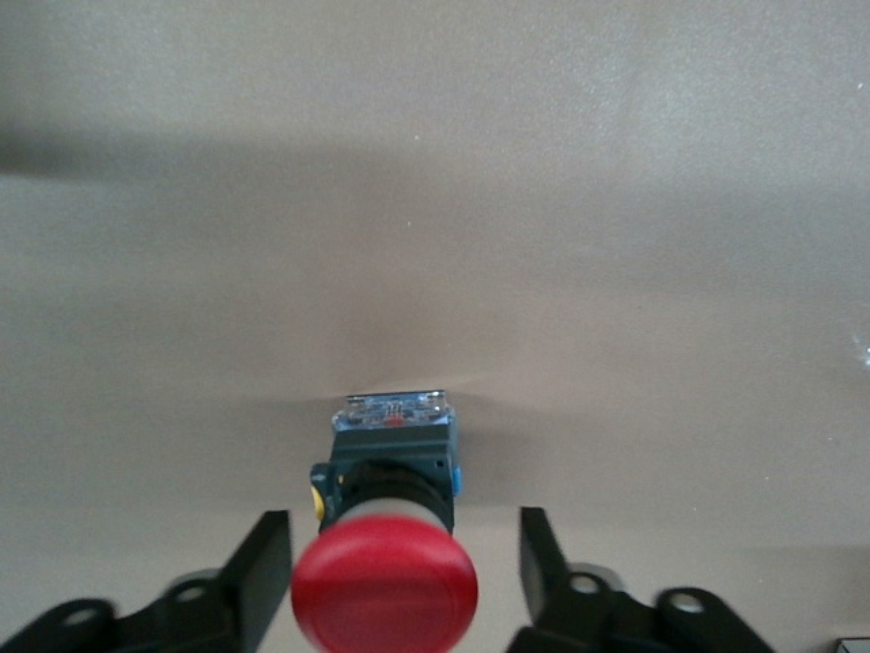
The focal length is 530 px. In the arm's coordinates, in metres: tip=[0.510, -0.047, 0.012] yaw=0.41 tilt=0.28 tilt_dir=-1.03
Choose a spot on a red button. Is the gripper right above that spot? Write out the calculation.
Red button: pixel (385, 584)
Spot straight below the gripper: (407, 482)
Offset right in the image ≈ -0.002 m
Offset up in the image ≈ 0.033 m (measured parallel to the ground, though from here the point appears below the landing spot)
Image right, in the arm's axes = (cos(yaw), sin(yaw)) = (cos(0.41), sin(0.41)) = (0.917, 0.399)
Image up, in the arm's axes = (-sin(yaw), cos(yaw)) = (-0.399, 0.917)
Move = offset right × image right + offset up × image up = -0.002 × (0.917, 0.399) + 0.033 × (-0.399, 0.917) = (-0.015, 0.029) m
Goal = tip + move = (0.510, -0.047) + (-0.015, 0.029) = (0.495, -0.018) m
Distance to move = √((-0.015)² + 0.029²) = 0.033 m
Lined up (within 0.02 m)? 0.033 ≥ 0.02, so no
